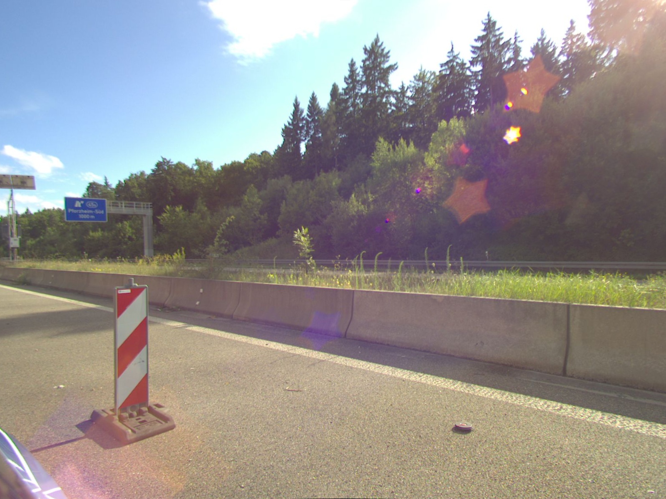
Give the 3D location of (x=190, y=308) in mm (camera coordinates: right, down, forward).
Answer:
(-3704, 1494, 10948)

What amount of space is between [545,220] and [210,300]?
68.6 ft

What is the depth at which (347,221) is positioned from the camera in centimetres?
3377

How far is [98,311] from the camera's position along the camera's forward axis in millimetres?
11457

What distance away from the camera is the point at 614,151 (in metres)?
21.3

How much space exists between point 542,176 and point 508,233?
5265mm

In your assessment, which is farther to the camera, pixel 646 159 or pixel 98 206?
pixel 98 206

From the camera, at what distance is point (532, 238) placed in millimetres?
26945

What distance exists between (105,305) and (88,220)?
4939 centimetres

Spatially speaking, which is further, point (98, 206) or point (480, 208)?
point (98, 206)

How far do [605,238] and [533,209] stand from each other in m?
4.06

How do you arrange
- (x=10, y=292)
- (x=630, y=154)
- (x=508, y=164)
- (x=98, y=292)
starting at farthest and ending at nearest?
1. (x=508, y=164)
2. (x=630, y=154)
3. (x=10, y=292)
4. (x=98, y=292)

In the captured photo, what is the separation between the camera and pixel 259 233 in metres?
49.0

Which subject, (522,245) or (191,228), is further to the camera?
(191,228)

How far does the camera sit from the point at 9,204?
3124 centimetres

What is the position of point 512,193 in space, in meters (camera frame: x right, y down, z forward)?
(11.04, -3.34, 25.10)

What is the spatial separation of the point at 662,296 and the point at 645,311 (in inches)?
21.9

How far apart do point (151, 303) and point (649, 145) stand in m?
24.0

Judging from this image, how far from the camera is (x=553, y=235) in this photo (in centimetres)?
2565

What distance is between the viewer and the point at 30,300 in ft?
48.5

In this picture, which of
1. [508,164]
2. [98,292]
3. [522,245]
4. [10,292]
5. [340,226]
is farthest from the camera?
[340,226]

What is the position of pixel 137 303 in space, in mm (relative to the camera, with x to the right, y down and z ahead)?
(-6051, 1632, 13149)

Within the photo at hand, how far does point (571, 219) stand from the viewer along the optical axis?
2290cm
